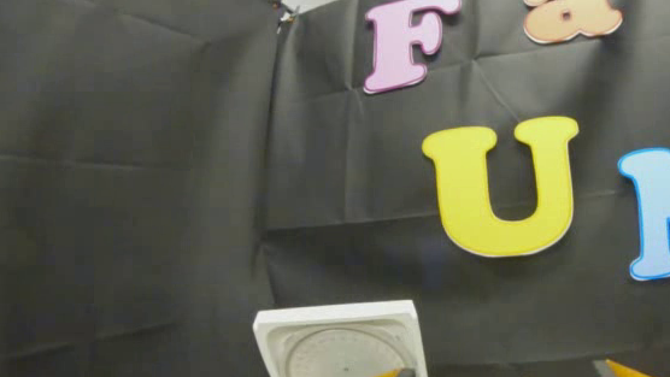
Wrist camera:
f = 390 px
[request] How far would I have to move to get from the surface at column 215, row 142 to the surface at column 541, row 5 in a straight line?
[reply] About 946 millimeters
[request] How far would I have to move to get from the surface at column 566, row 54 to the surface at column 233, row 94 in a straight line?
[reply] About 915 millimeters
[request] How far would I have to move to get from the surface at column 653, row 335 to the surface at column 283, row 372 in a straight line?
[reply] About 723 millimeters
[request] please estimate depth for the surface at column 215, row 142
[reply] About 1045 millimeters
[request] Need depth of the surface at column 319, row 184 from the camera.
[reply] About 1055 millimeters
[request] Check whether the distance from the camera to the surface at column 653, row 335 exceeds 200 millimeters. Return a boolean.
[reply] True
